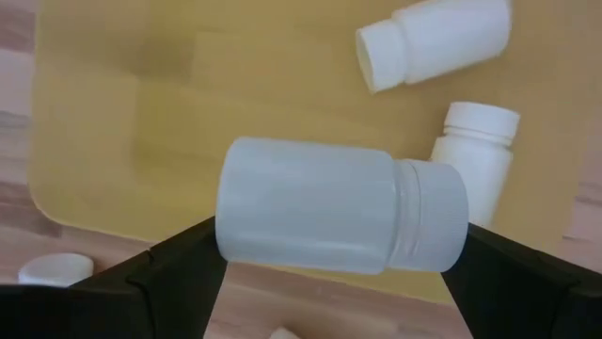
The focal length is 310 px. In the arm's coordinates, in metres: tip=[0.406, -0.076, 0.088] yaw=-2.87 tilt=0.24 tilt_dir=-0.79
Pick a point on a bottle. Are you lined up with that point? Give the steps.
Bottle: at (329, 207)
Going straight down, the gripper lands at: (332, 223)
Gap right in the picture ≈ -0.001 m
Gap up in the picture ≈ 0.013 m
Picture right, in the arm's axes = (cos(yaw), sin(yaw)) = (cos(-2.87), sin(-2.87)) = (-0.963, -0.268)
Picture up, in the arm's axes = (-sin(yaw), cos(yaw)) = (0.268, -0.963)
Move = gap right × picture right + gap up × picture up = -0.001 × (-0.963, -0.268) + 0.013 × (0.268, -0.963) = (0.004, -0.012) m
Goal = tip + move = (0.406, -0.076) + (0.004, -0.012) = (0.410, -0.088) m
Length of the move = √(0.004² + (-0.012)²) = 0.013 m
Lined up (within 0.02 m)? 0.013 < 0.02, so yes
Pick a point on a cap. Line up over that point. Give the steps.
Cap: at (381, 47)
Going straight down, the gripper lands at: (332, 223)
Gap right in the picture ≈ 0.022 m
Gap up in the picture ≈ 0.073 m
Picture right, in the arm's axes = (cos(yaw), sin(yaw)) = (cos(-2.87), sin(-2.87)) = (-0.963, -0.268)
Picture up, in the arm's axes = (-sin(yaw), cos(yaw)) = (0.268, -0.963)
Move = gap right × picture right + gap up × picture up = 0.022 × (-0.963, -0.268) + 0.073 × (0.268, -0.963) = (-0.002, -0.076) m
Goal = tip + move = (0.406, -0.076) + (-0.002, -0.076) = (0.404, -0.152) m
Length of the move = √((-0.002)² + (-0.076)²) = 0.076 m
Lined up to begin with (within 0.02 m)? 0.076 ≥ 0.02, so no
